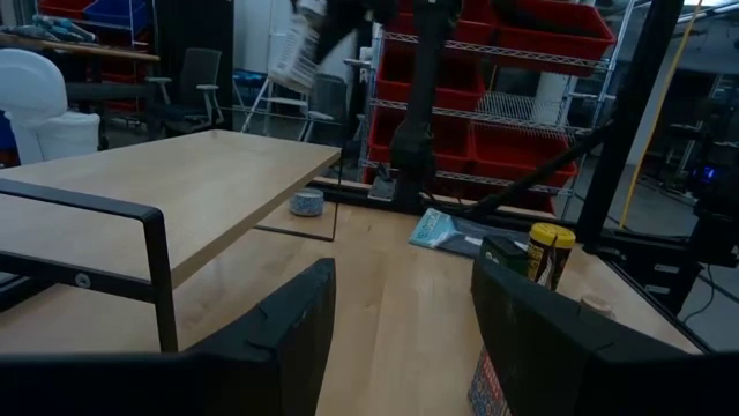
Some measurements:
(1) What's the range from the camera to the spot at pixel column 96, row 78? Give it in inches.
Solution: 132.1 in.
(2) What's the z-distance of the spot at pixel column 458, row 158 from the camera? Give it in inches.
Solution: 76.3 in.
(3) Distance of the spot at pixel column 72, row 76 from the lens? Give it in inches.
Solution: 123.9 in.
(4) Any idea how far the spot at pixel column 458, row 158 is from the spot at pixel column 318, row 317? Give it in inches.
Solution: 76.2 in.
